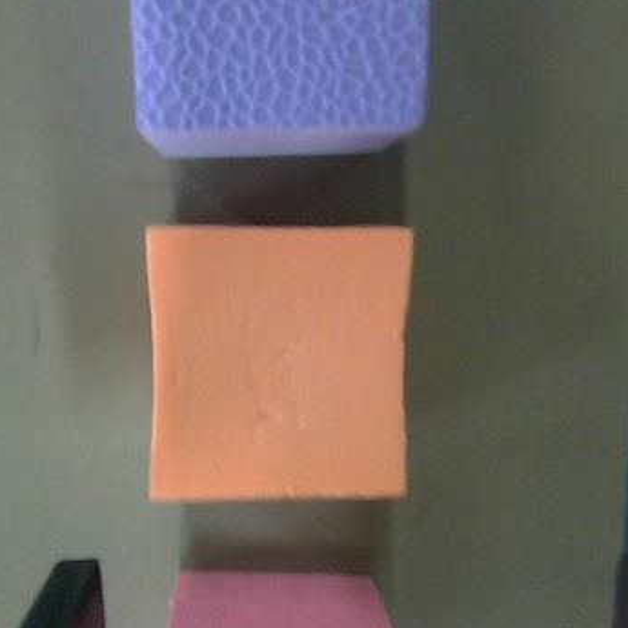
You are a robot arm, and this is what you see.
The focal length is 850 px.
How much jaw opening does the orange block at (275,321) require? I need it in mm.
approx. 56 mm
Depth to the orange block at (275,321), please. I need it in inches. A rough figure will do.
approx. 7 in
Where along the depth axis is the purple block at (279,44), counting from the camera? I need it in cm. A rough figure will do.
approx. 17 cm
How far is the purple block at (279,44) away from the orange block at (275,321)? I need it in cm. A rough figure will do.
approx. 6 cm
